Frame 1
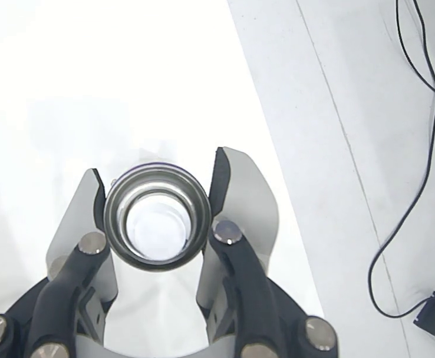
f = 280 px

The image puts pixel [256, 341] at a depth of 6.6 centimetres.
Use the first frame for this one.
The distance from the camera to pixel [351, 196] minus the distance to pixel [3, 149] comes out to 73.2 centimetres.
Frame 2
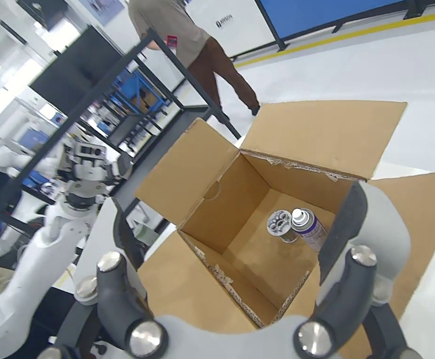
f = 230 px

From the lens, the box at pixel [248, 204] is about 57.4 centimetres away.
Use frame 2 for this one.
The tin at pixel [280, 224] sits 44.7 centimetres from the camera.
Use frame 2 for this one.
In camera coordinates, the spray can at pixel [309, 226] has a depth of 35.6 centimetres.
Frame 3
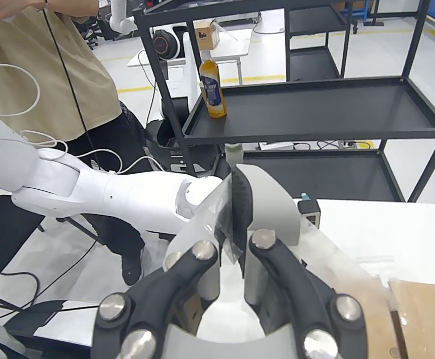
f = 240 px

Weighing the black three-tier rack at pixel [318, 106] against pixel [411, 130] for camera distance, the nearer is pixel [411, 130].
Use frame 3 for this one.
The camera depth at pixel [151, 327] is 6.4 centimetres.
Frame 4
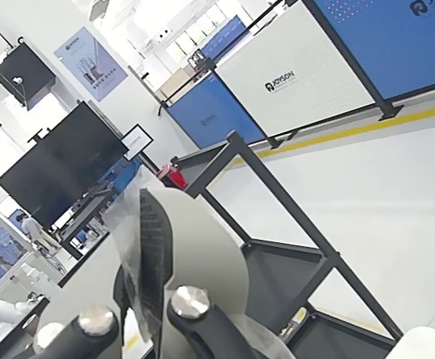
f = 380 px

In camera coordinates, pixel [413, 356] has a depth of 68.8 centimetres.
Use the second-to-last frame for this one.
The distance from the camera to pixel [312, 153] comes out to 104.6 centimetres.
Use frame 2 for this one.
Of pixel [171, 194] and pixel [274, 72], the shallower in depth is pixel [171, 194].
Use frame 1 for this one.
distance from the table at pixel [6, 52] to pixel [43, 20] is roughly 3.3 centimetres
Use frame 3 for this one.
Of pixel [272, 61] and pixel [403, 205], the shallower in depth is pixel [403, 205].
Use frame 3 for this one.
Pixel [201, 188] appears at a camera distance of 43.4 centimetres.
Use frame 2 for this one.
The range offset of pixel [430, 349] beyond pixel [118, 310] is 17.8 centimetres.
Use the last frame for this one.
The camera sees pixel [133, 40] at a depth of 573.2 centimetres.
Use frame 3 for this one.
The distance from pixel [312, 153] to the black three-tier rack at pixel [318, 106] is 32.6 centimetres.
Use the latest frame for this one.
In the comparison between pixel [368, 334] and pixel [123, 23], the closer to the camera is pixel [368, 334].
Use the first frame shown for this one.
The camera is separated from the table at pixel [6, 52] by 16.6 centimetres.
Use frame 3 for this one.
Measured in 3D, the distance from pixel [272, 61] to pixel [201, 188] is 247.1 centimetres.
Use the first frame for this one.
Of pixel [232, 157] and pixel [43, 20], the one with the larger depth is pixel [43, 20].
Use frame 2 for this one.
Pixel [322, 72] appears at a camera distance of 189.5 centimetres.
